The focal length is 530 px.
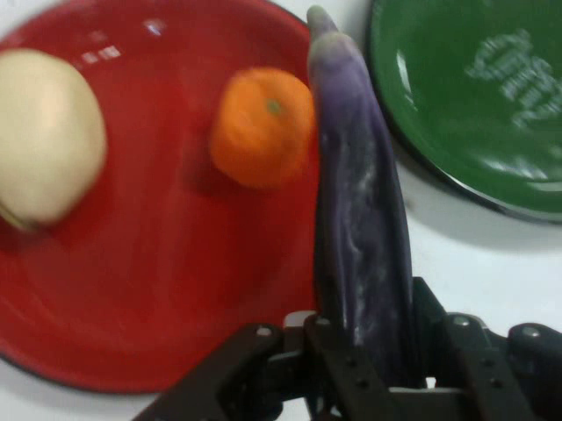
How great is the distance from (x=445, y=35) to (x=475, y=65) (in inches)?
1.07

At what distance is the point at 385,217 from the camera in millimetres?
160

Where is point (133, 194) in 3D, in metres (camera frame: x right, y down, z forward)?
(-0.088, -0.009, 0.314)

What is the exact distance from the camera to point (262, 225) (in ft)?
1.02

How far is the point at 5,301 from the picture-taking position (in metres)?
0.29

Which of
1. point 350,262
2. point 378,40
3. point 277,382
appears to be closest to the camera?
point 277,382

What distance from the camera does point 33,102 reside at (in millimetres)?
263

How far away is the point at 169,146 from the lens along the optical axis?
12.70 inches

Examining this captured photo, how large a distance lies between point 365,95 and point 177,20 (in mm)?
204

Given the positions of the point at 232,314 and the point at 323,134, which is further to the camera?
the point at 232,314

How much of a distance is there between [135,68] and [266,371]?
0.26 meters

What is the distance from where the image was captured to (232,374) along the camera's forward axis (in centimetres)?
11.3

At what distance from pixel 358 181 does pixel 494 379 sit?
7.4 cm

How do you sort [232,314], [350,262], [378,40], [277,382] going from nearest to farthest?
[277,382] < [350,262] < [232,314] < [378,40]

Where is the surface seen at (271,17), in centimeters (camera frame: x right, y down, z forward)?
(-0.6, -11.5, 31.8)

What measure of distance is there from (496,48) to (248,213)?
191 millimetres

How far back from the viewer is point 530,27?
346 millimetres

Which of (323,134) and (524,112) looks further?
(524,112)

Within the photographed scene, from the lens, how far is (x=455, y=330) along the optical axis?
128 mm

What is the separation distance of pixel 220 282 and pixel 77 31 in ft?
0.57

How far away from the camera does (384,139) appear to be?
0.17 metres

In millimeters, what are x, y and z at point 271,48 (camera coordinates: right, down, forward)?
(-6, -100, 330)

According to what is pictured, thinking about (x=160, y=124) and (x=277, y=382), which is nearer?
(x=277, y=382)
